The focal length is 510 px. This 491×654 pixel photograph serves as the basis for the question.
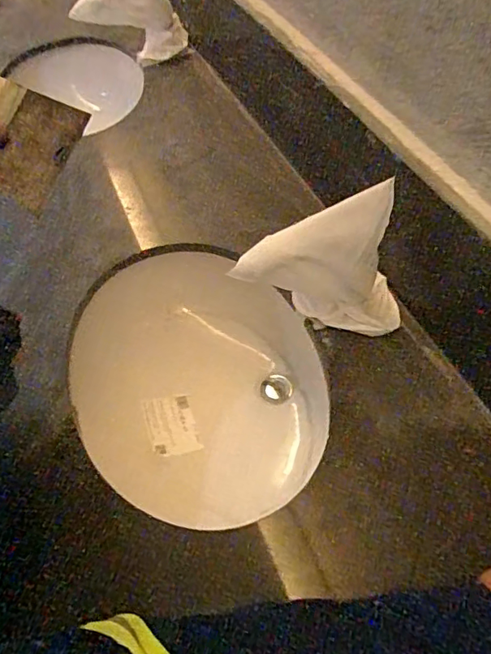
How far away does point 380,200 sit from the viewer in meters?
0.58

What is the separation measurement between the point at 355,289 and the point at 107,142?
62.4cm

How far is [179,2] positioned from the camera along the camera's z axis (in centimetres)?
101.5

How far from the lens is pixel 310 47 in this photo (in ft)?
2.38

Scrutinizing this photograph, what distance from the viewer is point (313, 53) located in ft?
2.37

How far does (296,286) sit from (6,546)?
0.39 metres

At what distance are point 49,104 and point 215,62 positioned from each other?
28.04 inches

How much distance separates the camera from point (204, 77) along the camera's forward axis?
1076 mm

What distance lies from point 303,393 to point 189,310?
0.23 metres

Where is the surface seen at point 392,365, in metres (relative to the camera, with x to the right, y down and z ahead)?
(0.188, 0.049, 0.662)

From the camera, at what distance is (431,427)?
0.61 m

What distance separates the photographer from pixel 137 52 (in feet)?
3.67

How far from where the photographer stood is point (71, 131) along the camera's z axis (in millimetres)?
443

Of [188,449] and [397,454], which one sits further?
[188,449]

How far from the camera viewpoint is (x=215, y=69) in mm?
1050

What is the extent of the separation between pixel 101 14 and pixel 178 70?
19.0 centimetres

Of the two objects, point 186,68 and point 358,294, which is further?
point 186,68

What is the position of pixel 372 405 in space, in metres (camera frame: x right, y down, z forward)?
(0.157, 0.097, 0.645)

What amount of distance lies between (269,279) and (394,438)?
24.1cm

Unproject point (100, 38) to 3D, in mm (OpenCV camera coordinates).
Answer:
(-345, -686, 1159)

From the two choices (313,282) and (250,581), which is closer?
(250,581)

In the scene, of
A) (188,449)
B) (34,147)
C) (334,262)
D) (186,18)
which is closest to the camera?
(34,147)

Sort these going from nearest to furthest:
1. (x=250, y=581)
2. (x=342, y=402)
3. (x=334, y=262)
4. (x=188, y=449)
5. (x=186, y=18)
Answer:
(x=250, y=581) < (x=334, y=262) < (x=342, y=402) < (x=188, y=449) < (x=186, y=18)
